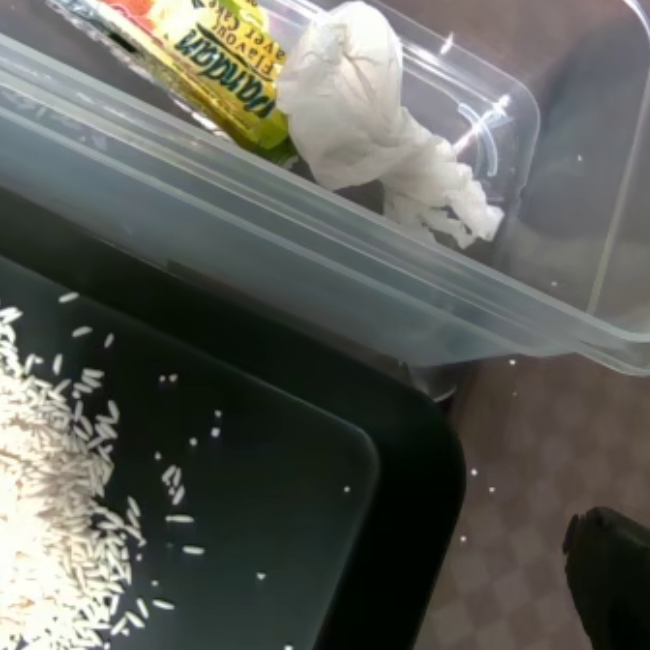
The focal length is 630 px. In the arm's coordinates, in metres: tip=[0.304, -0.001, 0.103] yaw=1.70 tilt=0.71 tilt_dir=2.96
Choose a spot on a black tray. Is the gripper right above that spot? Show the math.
Black tray: at (329, 428)
Spot straight below the gripper: (182, 499)
Offset right in the picture ~ 0.049 m
Offset up in the picture ~ 0.023 m
Picture right, in the arm's axes = (cos(yaw), sin(yaw)) = (cos(1.70), sin(1.70)) = (-0.129, 0.992)
Picture up, in the arm's axes = (-sin(yaw), cos(yaw)) = (-0.992, -0.129)
Move = offset right * picture right + offset up * picture up = 0.049 * (-0.129, 0.992) + 0.023 * (-0.992, -0.129) = (-0.029, 0.046) m
New position = tip + move = (0.304, -0.001) + (-0.029, 0.046) = (0.275, 0.045) m
Distance to move = sqrt((-0.029)**2 + 0.046**2) = 0.054 m
Lined up (within 0.02 m)? 0.054 >= 0.02, so no
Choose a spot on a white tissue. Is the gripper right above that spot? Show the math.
White tissue: at (362, 142)
Spot straight below the gripper: (182, 499)
Offset right in the picture ~ 0.043 m
Offset up in the picture ~ 0.104 m
Picture right, in the arm's axes = (cos(yaw), sin(yaw)) = (cos(1.70), sin(1.70)) = (-0.129, 0.992)
Picture up, in the arm's axes = (-sin(yaw), cos(yaw)) = (-0.992, -0.129)
Move = offset right * picture right + offset up * picture up = 0.043 * (-0.129, 0.992) + 0.104 * (-0.992, -0.129) = (-0.109, 0.029) m
New position = tip + move = (0.304, -0.001) + (-0.109, 0.029) = (0.195, 0.028) m
Distance to move = sqrt((-0.109)**2 + 0.029**2) = 0.113 m
Lined up (within 0.02 m)? 0.113 >= 0.02, so no
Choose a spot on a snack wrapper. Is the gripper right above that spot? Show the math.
Snack wrapper: at (178, 24)
Spot straight below the gripper: (182, 499)
Offset right in the picture ~ -0.010 m
Offset up in the picture ~ 0.159 m
Picture right, in the arm's axes = (cos(yaw), sin(yaw)) = (cos(1.70), sin(1.70)) = (-0.129, 0.992)
Picture up, in the arm's axes = (-sin(yaw), cos(yaw)) = (-0.992, -0.129)
Move = offset right * picture right + offset up * picture up = -0.010 * (-0.129, 0.992) + 0.159 * (-0.992, -0.129) = (-0.156, -0.030) m
New position = tip + move = (0.304, -0.001) + (-0.156, -0.030) = (0.148, -0.031) m
Distance to move = sqrt((-0.156)**2 + (-0.030)**2) = 0.159 m
Lined up (within 0.02 m)? 0.159 >= 0.02, so no
